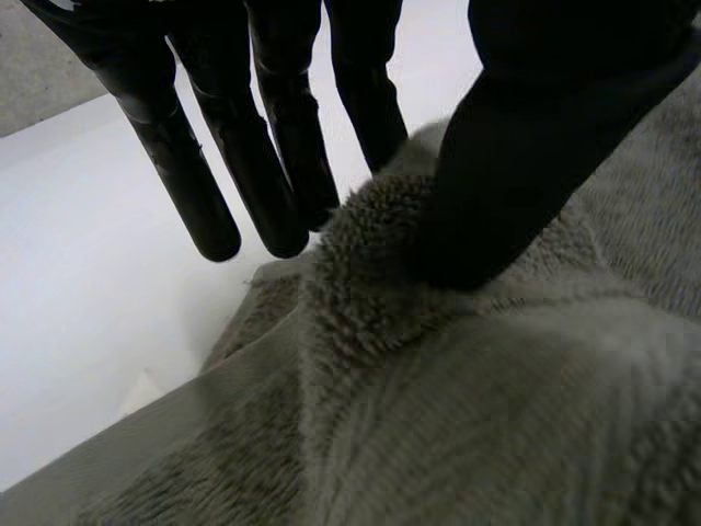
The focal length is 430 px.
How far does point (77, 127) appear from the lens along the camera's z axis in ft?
1.690

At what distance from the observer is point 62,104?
0.582 meters

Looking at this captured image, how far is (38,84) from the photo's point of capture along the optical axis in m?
0.560

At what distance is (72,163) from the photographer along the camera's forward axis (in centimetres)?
43.5

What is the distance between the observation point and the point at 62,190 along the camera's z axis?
1.300ft
